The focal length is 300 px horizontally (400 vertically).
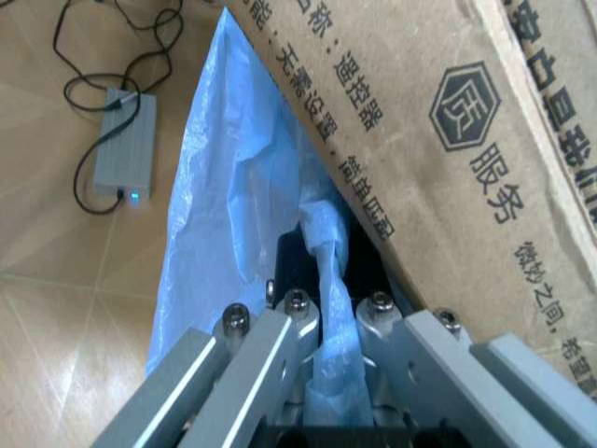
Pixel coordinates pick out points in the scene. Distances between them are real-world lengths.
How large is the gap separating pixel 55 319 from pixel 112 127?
1.316 ft

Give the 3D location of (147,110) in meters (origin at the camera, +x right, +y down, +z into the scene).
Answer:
(-0.436, -0.256, 0.896)

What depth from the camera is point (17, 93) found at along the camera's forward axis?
0.827 meters

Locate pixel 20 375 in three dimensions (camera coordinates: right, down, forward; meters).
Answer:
(-0.580, 0.239, 0.639)

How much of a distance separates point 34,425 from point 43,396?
0.041m

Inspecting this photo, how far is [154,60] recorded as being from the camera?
1008 mm

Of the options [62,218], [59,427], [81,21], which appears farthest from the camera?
[81,21]

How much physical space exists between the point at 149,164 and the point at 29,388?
0.465 m

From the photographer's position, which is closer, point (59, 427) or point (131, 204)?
point (59, 427)

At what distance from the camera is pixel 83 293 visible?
2.376ft

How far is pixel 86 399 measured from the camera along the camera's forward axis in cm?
66.0

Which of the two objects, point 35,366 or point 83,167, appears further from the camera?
point 83,167

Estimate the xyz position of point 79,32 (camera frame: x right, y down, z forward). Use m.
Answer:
(-0.680, -0.459, 0.951)

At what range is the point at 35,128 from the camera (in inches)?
32.00

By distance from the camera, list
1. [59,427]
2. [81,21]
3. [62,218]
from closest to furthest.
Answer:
[59,427] < [62,218] < [81,21]

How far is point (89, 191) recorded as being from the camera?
2.639 ft

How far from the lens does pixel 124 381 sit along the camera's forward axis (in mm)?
693

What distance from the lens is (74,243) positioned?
0.753m

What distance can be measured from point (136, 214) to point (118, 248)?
85 millimetres

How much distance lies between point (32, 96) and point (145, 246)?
0.457 m

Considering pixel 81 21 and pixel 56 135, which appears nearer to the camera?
pixel 56 135

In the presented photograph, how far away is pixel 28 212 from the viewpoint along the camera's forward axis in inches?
29.26

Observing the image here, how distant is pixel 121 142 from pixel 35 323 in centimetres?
38.9
